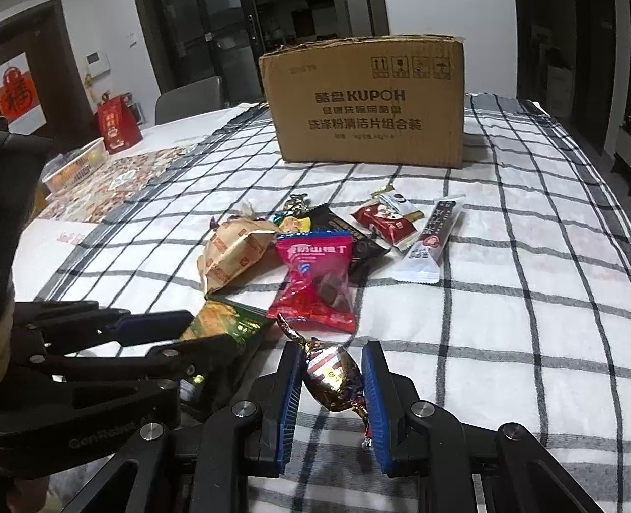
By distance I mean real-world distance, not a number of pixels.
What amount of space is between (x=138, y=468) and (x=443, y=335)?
0.18m

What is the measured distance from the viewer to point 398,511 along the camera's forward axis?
0.11m

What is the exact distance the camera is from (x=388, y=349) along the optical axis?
18.0 centimetres

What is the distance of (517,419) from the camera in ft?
0.41

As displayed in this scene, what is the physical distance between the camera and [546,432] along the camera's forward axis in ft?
0.37

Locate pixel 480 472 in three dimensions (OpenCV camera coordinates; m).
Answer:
(0.040, 0.054, 0.055)

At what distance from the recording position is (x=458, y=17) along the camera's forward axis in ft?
3.13

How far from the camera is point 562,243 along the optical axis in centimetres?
20.9

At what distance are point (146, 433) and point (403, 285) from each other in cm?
18.9

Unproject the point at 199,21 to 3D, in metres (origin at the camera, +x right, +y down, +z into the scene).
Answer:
(-0.759, -1.486, 1.448)

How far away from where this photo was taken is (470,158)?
344 mm

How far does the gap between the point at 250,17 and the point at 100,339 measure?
1867 mm

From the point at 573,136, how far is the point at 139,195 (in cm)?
328.4

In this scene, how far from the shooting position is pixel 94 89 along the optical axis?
5.613ft

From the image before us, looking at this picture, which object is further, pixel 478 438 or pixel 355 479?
pixel 355 479

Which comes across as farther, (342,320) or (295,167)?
(295,167)

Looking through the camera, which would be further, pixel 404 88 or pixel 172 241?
pixel 172 241

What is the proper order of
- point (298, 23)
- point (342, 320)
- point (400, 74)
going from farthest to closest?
1. point (298, 23)
2. point (400, 74)
3. point (342, 320)

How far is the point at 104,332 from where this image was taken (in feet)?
0.46

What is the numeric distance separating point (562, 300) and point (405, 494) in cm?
17.1

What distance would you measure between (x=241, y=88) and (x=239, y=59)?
0.21 m

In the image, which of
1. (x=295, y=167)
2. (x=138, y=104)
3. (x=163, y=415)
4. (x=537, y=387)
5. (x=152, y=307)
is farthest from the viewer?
(x=138, y=104)

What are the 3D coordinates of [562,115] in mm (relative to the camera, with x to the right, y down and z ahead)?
(2629, -1571, 2287)
